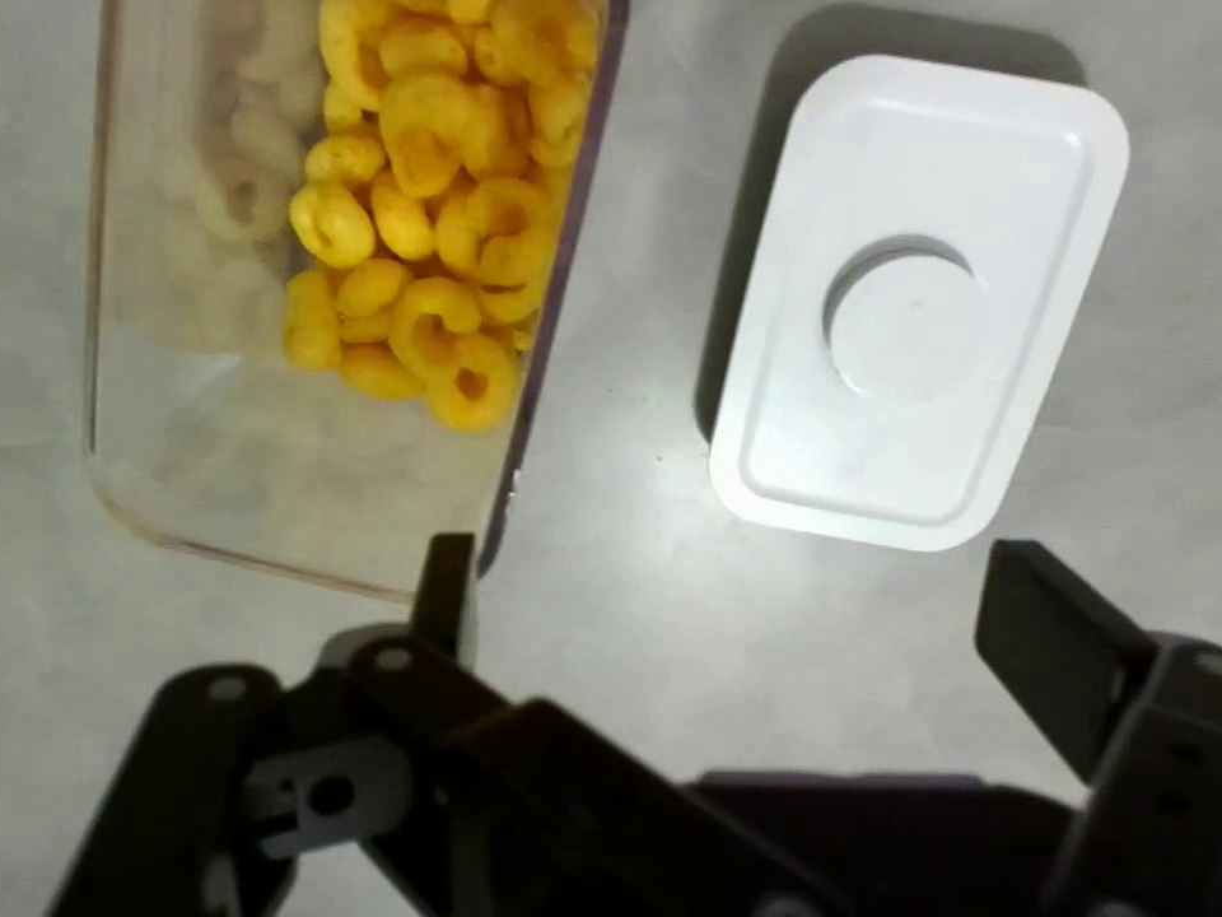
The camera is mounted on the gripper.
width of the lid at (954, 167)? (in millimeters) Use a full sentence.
The width of the lid at (954, 167) is 112 millimeters.
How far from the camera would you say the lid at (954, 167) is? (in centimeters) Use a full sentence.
The distance between the lens and the lid at (954, 167) is 30.3 centimeters.
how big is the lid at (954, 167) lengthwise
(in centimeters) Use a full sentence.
The length of the lid at (954, 167) is about 16.9 centimeters.
